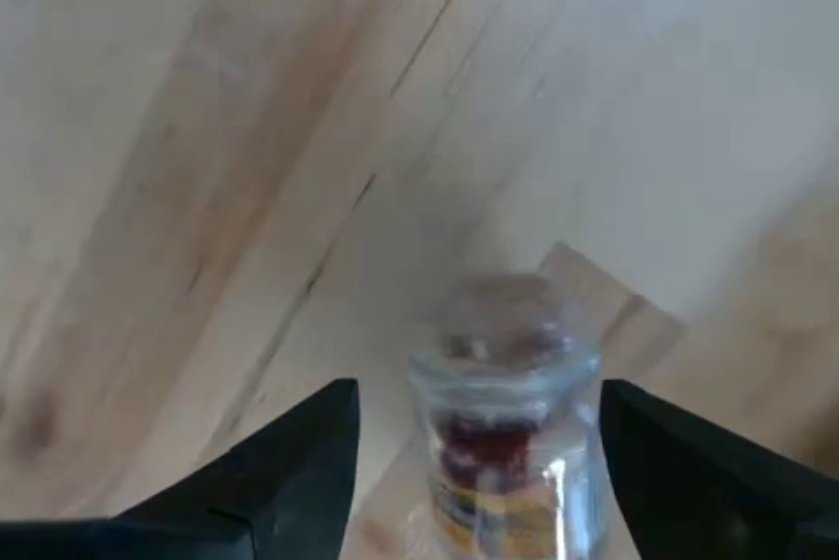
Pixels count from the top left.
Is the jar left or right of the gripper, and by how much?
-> Right by 1.1 centimetres.
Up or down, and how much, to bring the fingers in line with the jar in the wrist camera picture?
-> Down by 1.5 centimetres.
